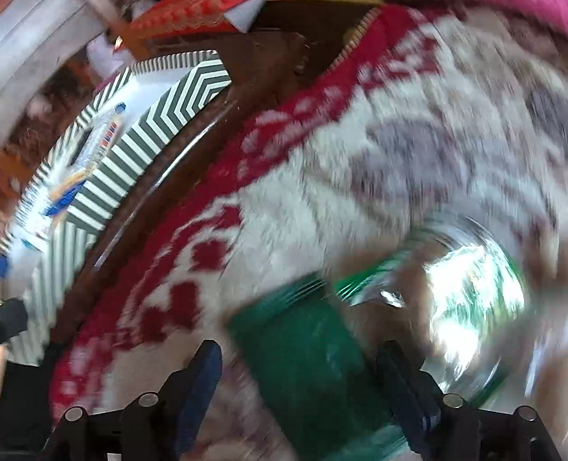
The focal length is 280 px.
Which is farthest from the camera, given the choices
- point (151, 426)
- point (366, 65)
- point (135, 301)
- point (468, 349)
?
point (366, 65)

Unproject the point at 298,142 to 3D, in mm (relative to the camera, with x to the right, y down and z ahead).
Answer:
(9, -57, 172)

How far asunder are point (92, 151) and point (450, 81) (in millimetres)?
302

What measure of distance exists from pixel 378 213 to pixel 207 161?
0.152 m

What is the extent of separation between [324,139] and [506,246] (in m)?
0.118

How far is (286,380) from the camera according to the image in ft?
0.360

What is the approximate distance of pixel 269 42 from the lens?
0.262 m

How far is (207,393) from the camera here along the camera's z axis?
8.5 centimetres

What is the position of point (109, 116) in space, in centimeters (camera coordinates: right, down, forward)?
(-17.5, -12.2, 22.2)

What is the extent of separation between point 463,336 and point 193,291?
143 mm

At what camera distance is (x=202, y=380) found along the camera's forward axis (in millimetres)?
83

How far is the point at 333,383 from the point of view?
0.101 metres

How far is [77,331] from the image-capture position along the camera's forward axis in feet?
0.628

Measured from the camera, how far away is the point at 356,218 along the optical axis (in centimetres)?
13.9

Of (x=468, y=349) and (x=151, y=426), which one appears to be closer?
(x=151, y=426)

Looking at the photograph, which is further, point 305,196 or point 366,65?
point 366,65

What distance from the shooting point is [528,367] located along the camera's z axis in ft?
0.259

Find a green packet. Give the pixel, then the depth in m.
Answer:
(316, 375), 0.105 m
